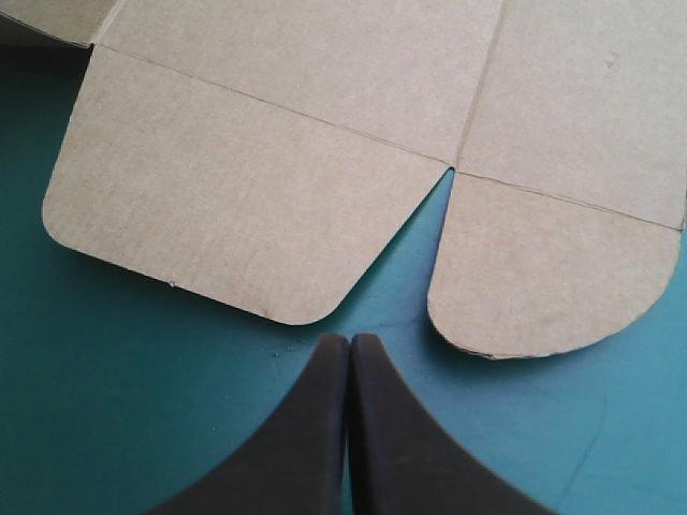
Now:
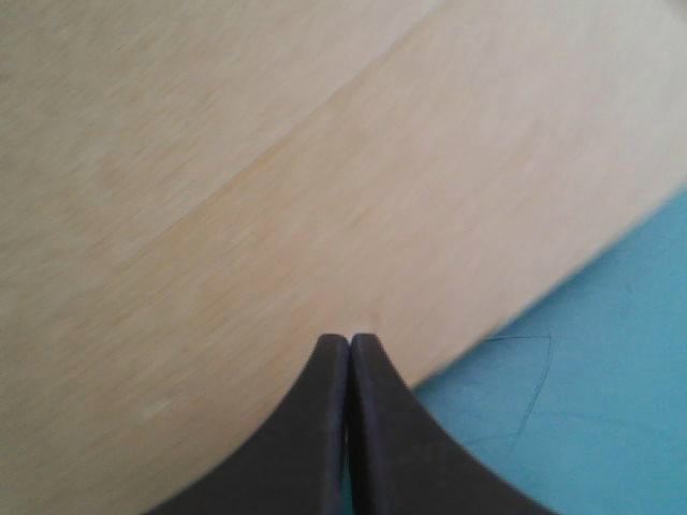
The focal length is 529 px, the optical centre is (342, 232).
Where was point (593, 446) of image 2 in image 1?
out of view
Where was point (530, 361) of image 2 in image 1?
[583, 421]
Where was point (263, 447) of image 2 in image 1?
on the gripper
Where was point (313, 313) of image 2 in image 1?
hidden
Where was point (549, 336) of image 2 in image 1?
[603, 398]
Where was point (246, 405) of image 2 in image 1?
hidden
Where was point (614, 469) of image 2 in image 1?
out of view
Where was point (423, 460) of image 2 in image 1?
on the gripper
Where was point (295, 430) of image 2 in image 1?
on the gripper
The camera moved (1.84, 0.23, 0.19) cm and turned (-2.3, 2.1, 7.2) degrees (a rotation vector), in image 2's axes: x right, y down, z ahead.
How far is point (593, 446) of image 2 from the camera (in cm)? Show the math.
Match in image 1: out of view, so can't triangulate
Depth by eye ≈ 19.4 cm
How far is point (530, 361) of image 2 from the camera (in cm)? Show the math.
Match in image 1: (583, 421)
Lens distortion: small
Corrected for the turn = (583, 421) rotated by (2.3, -2.1, -7.2) degrees = (577, 365)
Disparity in x = 577 − 530 = 47 px
Pixels from centre = 577 − 342 = 235 px
Depth = (focal length × move right − pixels from centre × move ahead) ÷ disparity = (529 × 1.84 − 235 × 0.19) ÷ 47 = (973.36 − 44.65) ÷ 47 = 928.71 ÷ 47 = 19.8 cm
